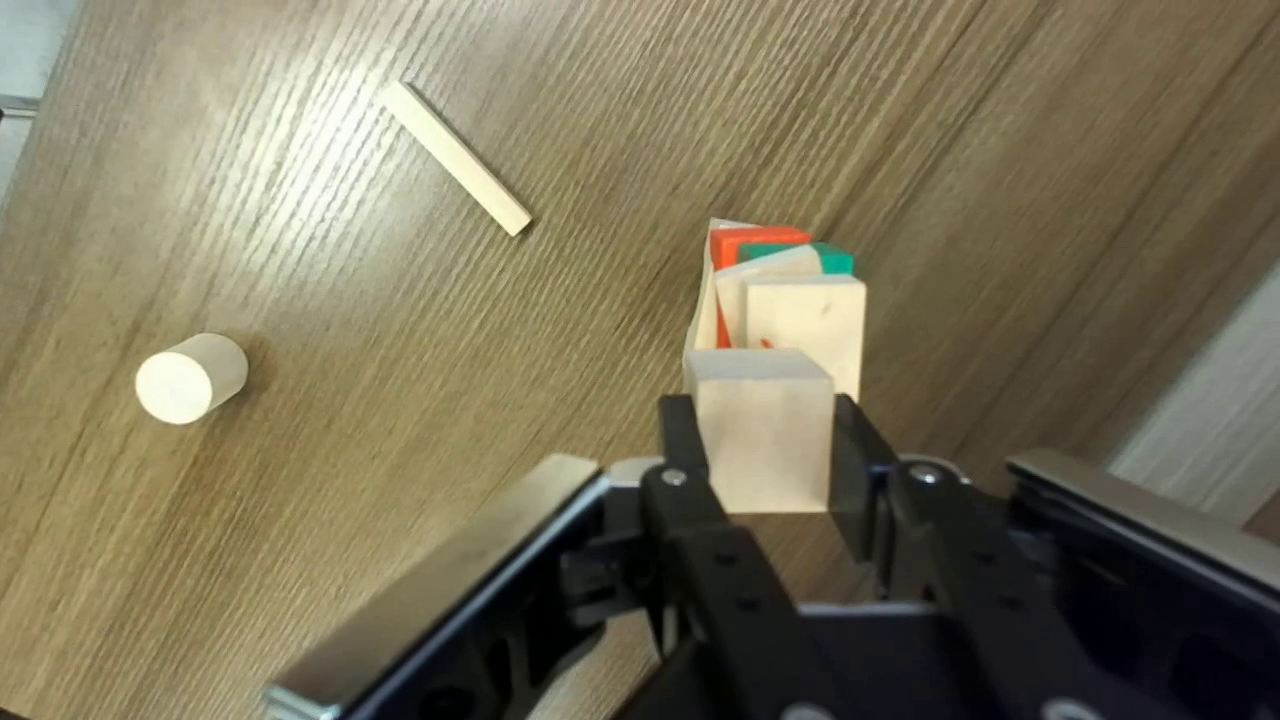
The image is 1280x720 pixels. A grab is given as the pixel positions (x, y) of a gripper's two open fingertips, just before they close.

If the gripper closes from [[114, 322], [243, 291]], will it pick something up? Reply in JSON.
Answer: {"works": false, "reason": "slips"}

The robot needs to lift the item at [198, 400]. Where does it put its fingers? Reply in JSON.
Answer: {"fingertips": [[166, 317], [244, 419]]}

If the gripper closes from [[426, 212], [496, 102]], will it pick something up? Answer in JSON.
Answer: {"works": true}

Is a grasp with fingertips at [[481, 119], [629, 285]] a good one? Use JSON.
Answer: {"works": false, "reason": "misses"}

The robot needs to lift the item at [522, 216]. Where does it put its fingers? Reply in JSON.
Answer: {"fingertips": [[431, 188], [491, 128]]}

